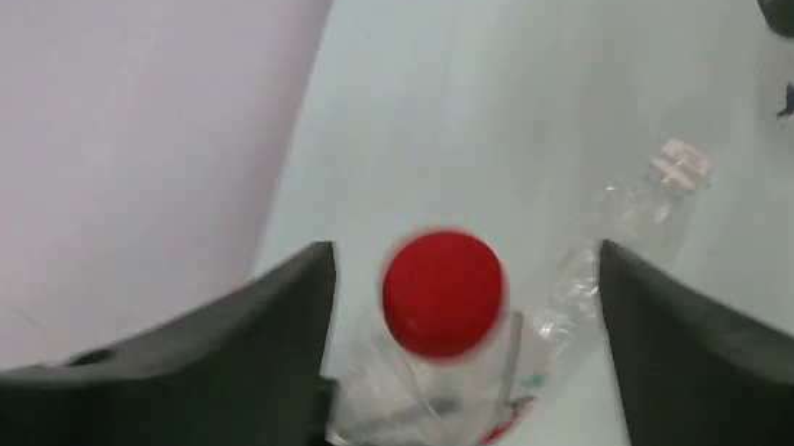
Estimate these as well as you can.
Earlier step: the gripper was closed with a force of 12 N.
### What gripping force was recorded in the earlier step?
12 N

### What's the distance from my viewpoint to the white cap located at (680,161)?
35.1 centimeters

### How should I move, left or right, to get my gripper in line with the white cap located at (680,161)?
Right

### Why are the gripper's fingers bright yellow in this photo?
The gripper's fingers are not yellow but dark, close to black.

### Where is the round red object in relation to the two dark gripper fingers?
It is between the two dark gripper fingers.

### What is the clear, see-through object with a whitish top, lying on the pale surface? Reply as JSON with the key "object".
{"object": "plastic bottle"}

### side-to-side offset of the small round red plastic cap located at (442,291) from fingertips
Left 0.5 centimeters

